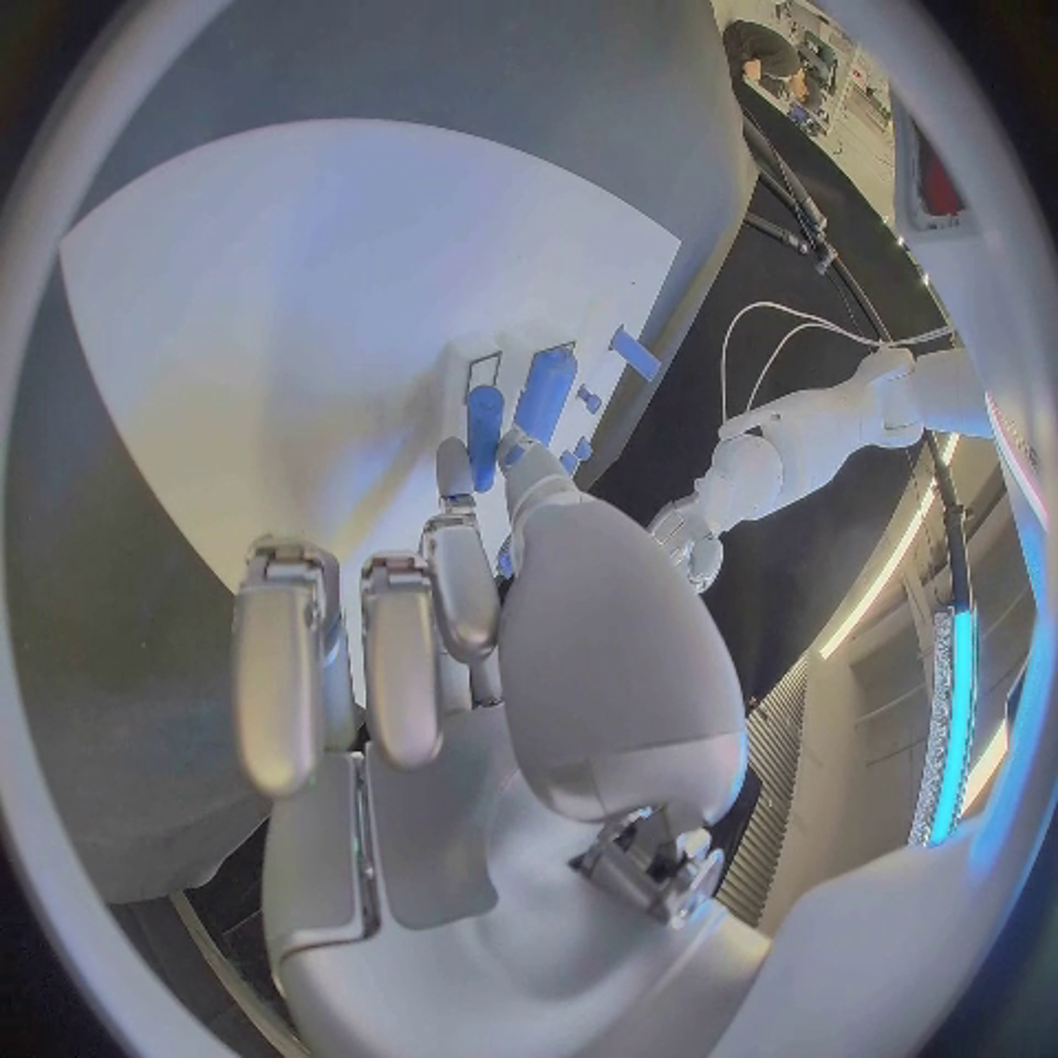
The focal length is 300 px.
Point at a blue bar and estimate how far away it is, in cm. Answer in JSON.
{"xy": [552, 373], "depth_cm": 13.7}
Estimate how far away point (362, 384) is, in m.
0.091
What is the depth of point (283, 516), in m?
0.091
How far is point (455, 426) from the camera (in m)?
0.147
